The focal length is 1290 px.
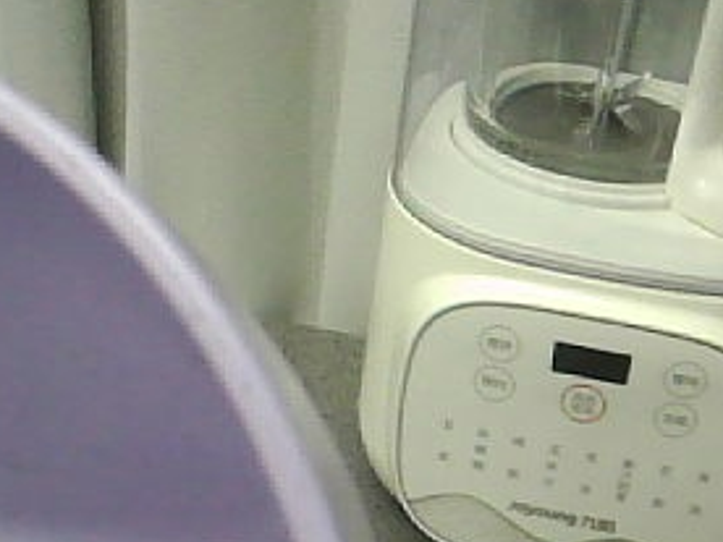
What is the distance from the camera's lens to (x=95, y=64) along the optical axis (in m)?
0.736

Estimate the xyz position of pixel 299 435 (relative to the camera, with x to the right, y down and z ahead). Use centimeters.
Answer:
(-0.4, 1.2, 9.1)

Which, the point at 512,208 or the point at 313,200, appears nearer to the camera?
the point at 512,208

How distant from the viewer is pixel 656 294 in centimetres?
49.4

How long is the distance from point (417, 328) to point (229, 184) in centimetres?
24.0

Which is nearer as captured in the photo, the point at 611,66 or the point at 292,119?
the point at 611,66

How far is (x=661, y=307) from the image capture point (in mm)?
493

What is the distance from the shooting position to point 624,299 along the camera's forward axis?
1.625ft

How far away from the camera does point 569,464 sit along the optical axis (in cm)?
52.8

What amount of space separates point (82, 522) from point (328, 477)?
6.7cm

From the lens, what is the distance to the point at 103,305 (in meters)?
0.134

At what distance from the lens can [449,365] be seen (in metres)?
0.523

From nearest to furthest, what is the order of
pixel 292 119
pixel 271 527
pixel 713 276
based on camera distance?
pixel 271 527 < pixel 713 276 < pixel 292 119

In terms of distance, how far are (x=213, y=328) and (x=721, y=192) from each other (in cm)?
45.2

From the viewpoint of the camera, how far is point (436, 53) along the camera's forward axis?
58.2 cm

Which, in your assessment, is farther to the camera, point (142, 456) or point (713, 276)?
point (713, 276)

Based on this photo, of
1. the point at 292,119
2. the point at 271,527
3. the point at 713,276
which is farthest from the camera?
the point at 292,119

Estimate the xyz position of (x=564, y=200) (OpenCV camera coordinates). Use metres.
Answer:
(0.082, -0.029, 0.524)

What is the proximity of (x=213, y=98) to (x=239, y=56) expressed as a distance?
0.028 meters

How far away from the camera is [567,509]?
0.538 metres

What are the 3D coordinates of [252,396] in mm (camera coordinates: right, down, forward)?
(-8, 9, 91)

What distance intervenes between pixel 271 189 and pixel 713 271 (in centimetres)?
30.4

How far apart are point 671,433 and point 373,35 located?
0.269 m
